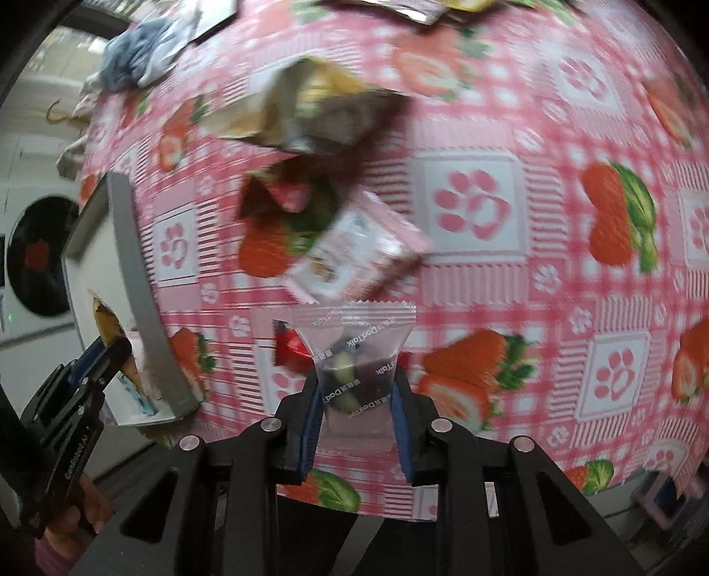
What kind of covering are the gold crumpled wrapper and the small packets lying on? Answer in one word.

tablecloth

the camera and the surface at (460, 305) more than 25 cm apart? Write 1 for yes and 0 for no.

0

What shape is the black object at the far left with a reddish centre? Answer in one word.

round

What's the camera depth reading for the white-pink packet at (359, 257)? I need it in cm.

~18.0 cm

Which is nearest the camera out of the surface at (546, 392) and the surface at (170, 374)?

The surface at (546, 392)

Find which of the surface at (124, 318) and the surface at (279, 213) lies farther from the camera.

The surface at (124, 318)

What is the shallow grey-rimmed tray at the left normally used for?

It is used for holding or carrying small items.

